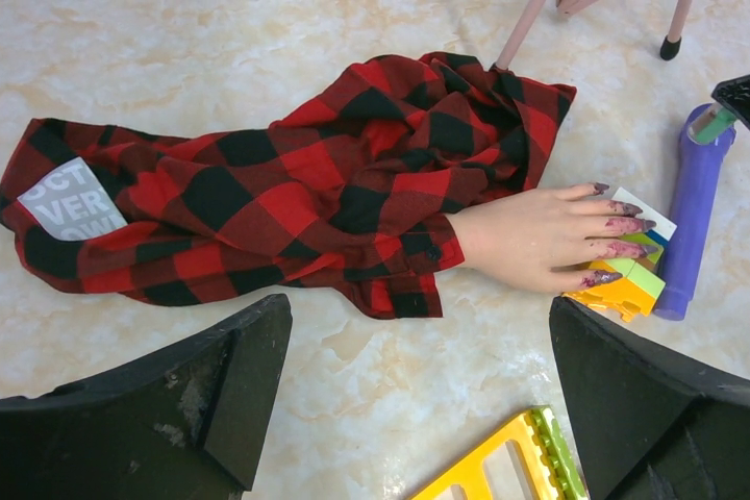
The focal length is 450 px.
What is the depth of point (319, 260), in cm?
33.4
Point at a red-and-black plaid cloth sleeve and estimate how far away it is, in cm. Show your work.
Location: (306, 202)
Endpoints: (0, 185), (534, 185)
Apparent size = 534 - 0 = 534 px
Real size ≈ 41.6 cm
Depth = focal length × real size / apparent size = 450 × 41.6 / 534 = 35.1 cm
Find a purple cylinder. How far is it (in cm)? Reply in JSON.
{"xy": [702, 156], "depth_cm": 44.0}
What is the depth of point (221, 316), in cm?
37.1
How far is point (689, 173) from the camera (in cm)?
44.0
